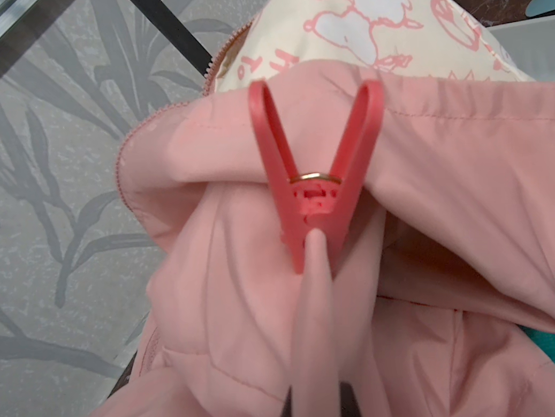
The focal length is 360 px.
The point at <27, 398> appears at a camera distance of 23.5 in.
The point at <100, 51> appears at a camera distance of 22.9 in.
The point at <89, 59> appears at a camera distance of 22.6 in.
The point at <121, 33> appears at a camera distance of 23.3 in.
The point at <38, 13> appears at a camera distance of 21.1 in.
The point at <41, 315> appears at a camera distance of 23.2 in.
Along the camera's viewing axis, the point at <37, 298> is 23.0 in out.
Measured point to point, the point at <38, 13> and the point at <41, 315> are 15.6 in apart.
